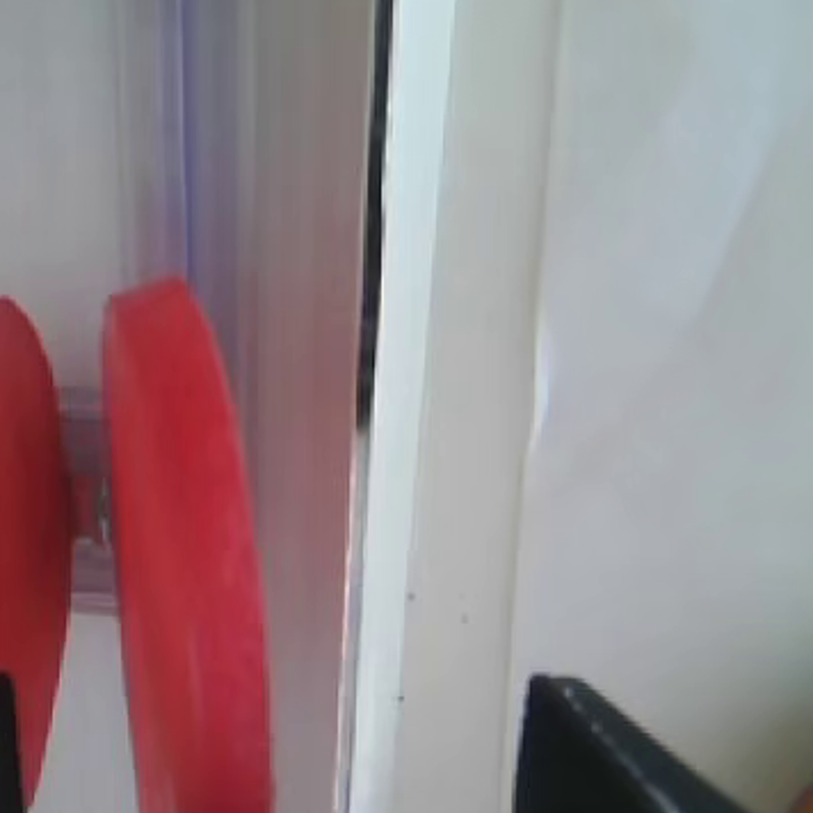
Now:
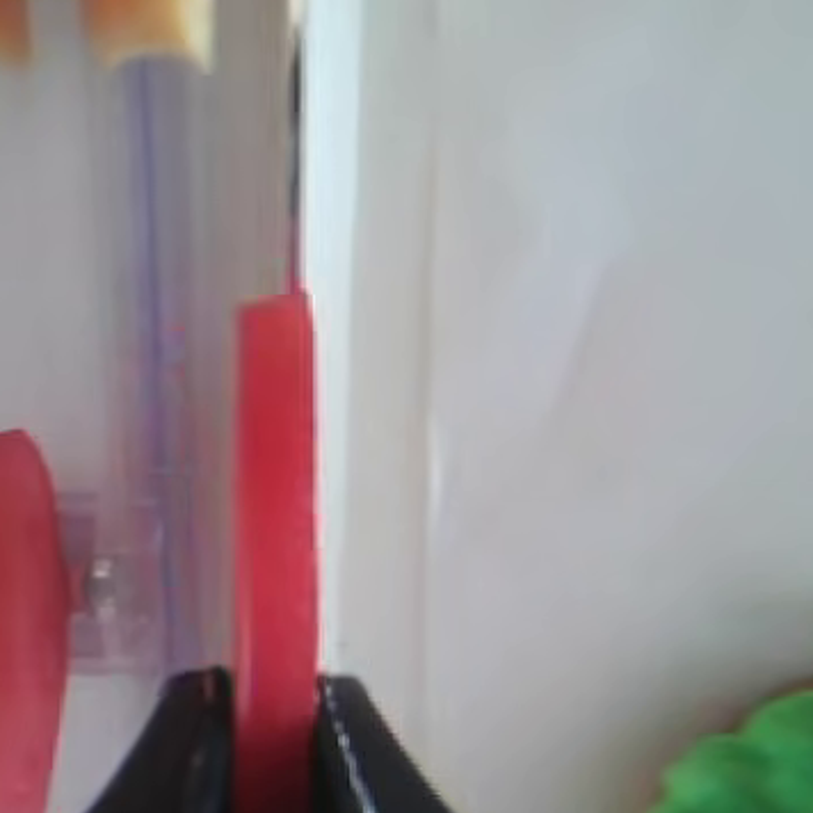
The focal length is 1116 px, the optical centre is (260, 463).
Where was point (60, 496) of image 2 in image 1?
[64, 392]
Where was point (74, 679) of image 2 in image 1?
[76, 618]
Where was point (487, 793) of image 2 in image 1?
hidden
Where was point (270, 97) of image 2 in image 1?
out of view
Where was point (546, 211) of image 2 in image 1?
[736, 32]
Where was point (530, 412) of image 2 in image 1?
[681, 312]
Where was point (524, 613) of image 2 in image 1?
[643, 571]
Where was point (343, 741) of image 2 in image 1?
on the gripper
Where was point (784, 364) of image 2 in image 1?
out of view
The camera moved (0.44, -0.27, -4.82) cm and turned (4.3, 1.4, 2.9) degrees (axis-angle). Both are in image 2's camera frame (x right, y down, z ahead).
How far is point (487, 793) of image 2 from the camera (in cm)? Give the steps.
Same point in image 1: hidden, so can't triangulate
Depth by eye ≈ 24.1 cm
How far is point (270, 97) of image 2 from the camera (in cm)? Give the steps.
Same point in image 1: out of view, so can't triangulate
Depth by eye ≈ 19.4 cm
